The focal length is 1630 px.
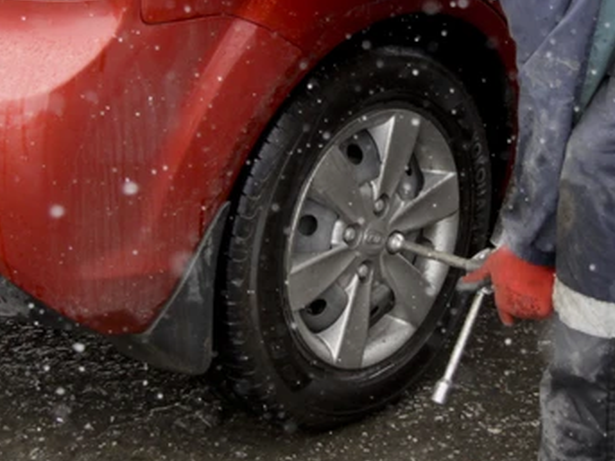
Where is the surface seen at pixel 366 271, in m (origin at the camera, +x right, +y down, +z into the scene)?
(0.10, 0.07, 2.87)

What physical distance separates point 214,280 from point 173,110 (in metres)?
0.35

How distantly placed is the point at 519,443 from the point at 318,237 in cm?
54

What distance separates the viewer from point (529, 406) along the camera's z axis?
305 cm

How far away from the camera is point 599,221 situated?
7.84ft

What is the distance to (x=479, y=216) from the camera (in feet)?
9.96

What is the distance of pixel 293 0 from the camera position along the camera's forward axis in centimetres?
245

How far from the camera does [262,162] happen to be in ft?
8.35

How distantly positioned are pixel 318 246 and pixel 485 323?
2.22 feet

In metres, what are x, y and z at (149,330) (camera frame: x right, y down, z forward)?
(-0.24, 0.15, 2.55)

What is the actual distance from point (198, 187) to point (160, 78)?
20cm

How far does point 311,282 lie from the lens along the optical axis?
2.77 metres

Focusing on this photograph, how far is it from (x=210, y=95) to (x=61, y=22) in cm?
25

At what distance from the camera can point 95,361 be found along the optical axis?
320 centimetres

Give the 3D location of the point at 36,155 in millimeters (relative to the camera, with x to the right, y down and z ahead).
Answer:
(-375, -105, 2279)

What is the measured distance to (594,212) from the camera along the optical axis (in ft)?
7.84

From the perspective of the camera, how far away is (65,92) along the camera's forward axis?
227 centimetres

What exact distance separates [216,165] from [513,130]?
30.6 inches
